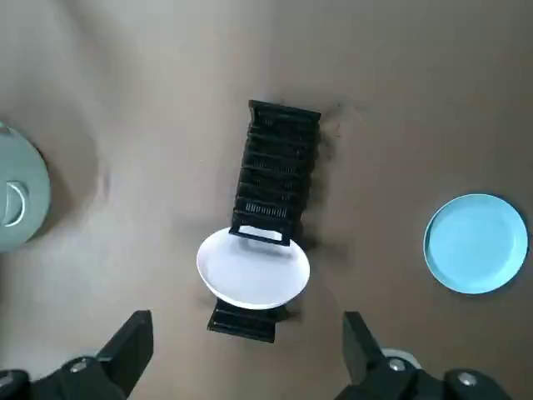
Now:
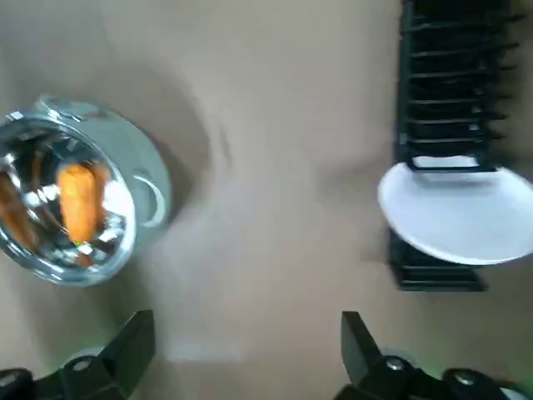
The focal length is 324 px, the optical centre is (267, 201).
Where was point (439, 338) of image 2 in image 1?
[251, 389]
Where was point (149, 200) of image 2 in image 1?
[18, 206]
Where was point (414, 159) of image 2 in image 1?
[242, 226]
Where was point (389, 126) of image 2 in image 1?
[233, 198]
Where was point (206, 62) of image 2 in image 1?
[108, 116]
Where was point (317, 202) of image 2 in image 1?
[169, 245]
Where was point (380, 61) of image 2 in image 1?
[233, 150]
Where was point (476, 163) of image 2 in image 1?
[281, 238]
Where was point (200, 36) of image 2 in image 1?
[108, 97]
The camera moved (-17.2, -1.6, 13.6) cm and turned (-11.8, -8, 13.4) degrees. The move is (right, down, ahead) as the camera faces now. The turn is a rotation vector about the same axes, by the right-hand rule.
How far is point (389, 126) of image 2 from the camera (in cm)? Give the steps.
Same point in image 1: (233, 198)
Lens distortion: small
Corrected for the turn = (233, 198) rotated by (11.8, 8, -13.4) degrees = (270, 134)
Parallax in x = 270 − 389 = -119 px
Pixels from centre = 270 − 267 = 3 px
Depth = (focal length × move right − pixels from centre × move ahead) / parallax = (324 × (-17.2) − 3 × 13.6) / (-119) = (-5572.8 − 40.8) / (-119) = -5613.6 / (-119) = 47.2 cm
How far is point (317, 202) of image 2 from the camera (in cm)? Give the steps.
Same point in image 1: (169, 245)
Lens distortion: small
Corrected for the turn = (169, 245) rotated by (11.8, 8, -13.4) degrees = (222, 194)
Parallax in x = 222 − 317 = -95 px
Pixels from centre = 222 − 267 = -45 px
Depth = (focal length × move right − pixels from centre × move ahead) / parallax = (324 × (-17.2) − (-45) × 13.6) / (-95) = (-5572.8 − (-612)) / (-95) = -4960.8 / (-95) = 52.2 cm
